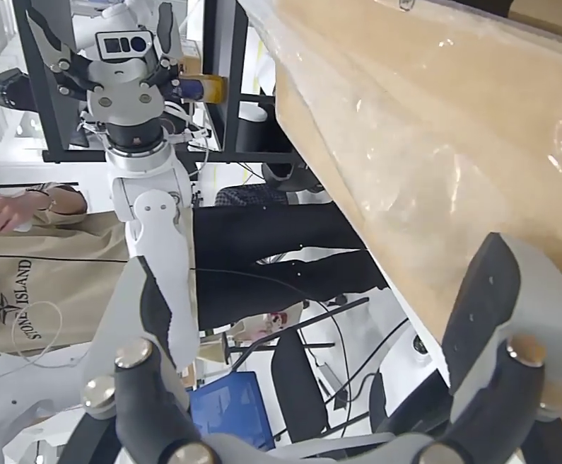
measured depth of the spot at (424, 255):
5.9 in
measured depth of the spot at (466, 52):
4.3 in
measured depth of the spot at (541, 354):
2.4 in
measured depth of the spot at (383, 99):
6.0 in
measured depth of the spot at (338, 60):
7.0 in
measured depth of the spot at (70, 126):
28.6 in
